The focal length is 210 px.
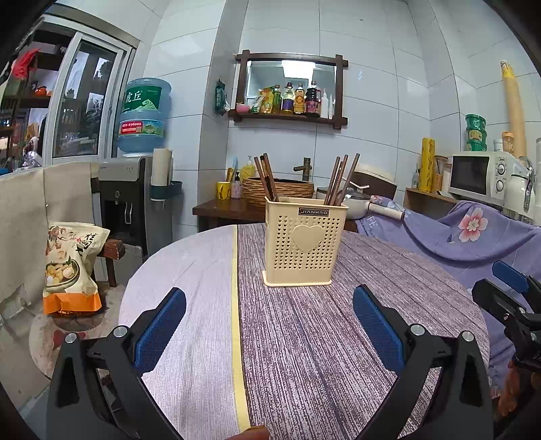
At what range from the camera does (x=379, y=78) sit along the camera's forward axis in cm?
102.9

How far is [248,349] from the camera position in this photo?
0.727ft

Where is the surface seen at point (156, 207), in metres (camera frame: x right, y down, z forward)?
(-0.528, -0.094, 0.857)

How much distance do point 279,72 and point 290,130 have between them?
44.5cm

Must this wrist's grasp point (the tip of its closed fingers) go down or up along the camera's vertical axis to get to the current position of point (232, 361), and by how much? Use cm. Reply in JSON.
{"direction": "down", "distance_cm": 11.8}

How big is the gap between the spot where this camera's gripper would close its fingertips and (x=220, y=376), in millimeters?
142

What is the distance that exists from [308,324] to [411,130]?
151.0 centimetres

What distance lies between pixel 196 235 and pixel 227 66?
3.746 feet

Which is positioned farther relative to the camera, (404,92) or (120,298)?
(404,92)

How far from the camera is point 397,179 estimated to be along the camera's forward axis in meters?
1.22

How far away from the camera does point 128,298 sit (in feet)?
0.89

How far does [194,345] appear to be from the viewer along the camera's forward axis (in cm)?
21.5

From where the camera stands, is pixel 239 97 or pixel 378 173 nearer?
pixel 378 173

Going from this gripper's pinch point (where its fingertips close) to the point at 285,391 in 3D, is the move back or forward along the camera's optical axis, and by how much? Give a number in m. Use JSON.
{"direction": "forward", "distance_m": 0.033}

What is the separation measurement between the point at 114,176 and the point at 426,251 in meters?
1.41

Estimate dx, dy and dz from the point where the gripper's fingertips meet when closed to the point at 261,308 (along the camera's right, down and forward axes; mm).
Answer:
(-13, 90, 175)

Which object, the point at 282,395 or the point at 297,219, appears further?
the point at 297,219

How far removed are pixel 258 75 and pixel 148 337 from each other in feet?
5.09

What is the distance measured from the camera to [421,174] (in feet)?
3.46

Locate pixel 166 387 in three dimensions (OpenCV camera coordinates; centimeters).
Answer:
(-10.6, 16.3, 14.5)

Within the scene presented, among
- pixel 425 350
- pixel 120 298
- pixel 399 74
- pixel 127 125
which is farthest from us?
pixel 399 74

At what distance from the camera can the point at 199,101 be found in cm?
88.1

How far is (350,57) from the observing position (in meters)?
1.01

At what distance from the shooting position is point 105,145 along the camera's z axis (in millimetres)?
800

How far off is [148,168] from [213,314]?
0.78 meters

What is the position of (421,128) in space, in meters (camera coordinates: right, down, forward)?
(1.097, -0.722, 1.079)

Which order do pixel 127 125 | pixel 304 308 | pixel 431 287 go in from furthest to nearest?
pixel 127 125, pixel 431 287, pixel 304 308
